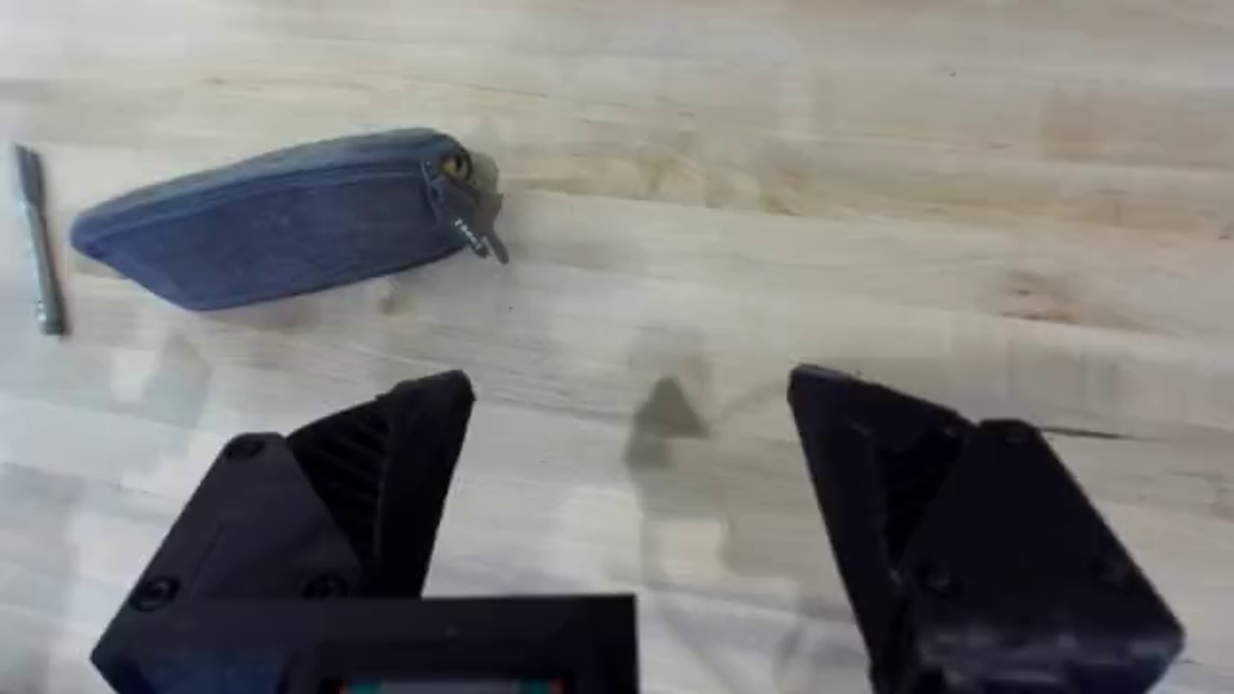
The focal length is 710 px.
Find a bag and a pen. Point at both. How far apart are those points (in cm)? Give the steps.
Bag: pixel (280, 216), depth ≈ 38.7 cm
Pen: pixel (37, 236), depth ≈ 49.8 cm
Difference across the image ≈ 22.7 cm
Depth difference = 49.8 - 38.7 = 11.1 cm
Distance = sqrt(difference across the image^2 + depth difference^2) = sqrt(22.7^2 + 11.1^2) = 25.3 cm
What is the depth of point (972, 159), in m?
0.400
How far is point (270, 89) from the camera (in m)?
0.483
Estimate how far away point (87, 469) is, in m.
0.479
